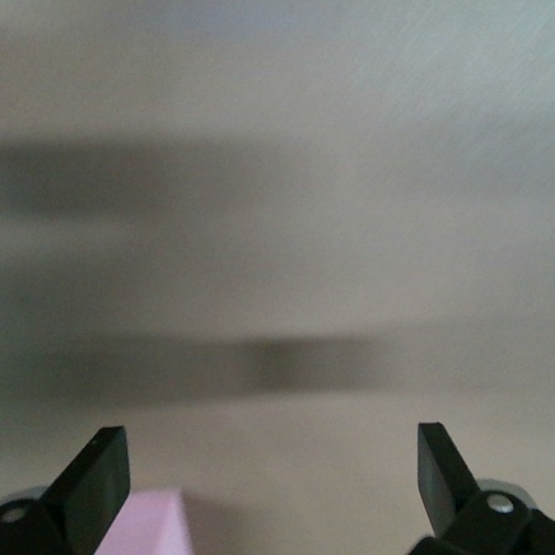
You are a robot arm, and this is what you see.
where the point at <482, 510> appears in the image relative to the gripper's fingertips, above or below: Below.
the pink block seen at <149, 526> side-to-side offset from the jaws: 6.8 cm left.
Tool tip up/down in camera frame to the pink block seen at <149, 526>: Down.
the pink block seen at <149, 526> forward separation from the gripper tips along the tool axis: 7.3 cm.
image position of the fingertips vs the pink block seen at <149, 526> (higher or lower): Higher.
